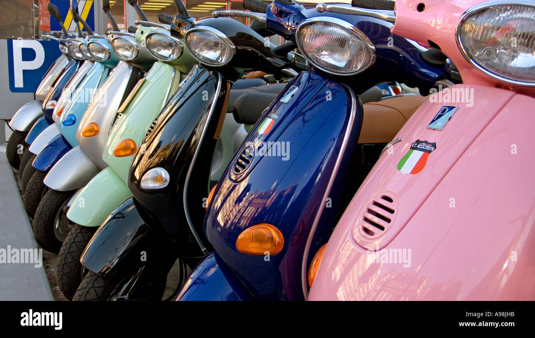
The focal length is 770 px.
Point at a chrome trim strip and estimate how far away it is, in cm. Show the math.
Location: (325, 194)
Opposite edges: (304, 297), (352, 90)
Span in the image = √((352 − 304)² + (297 − 90)²) = 212 px
Real span ≈ 60.0 cm
Distance from the camera = focal length × real span ÷ span in the image = 770 × 60.0 ÷ 212 = 217.9 cm
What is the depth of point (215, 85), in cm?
276.6
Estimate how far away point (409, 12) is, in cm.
198.2
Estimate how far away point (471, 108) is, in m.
1.889
